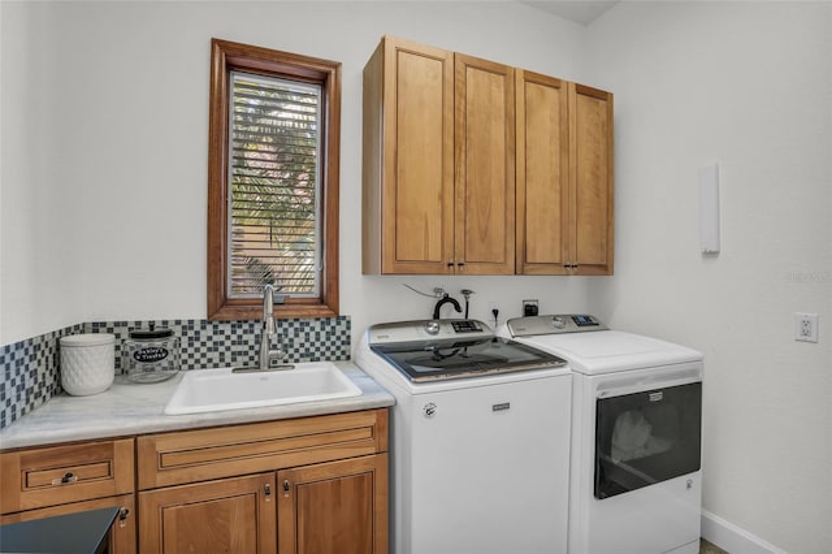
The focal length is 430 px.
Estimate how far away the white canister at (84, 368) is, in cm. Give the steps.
Opposite edges: (87, 333), (87, 396)
Actual size ≈ 23.1 cm
Size in the image = 396 − 333 = 63 px
Depth = focal length × actual size ÷ size in the image = 430 × 23.1 ÷ 63 = 157.7 cm
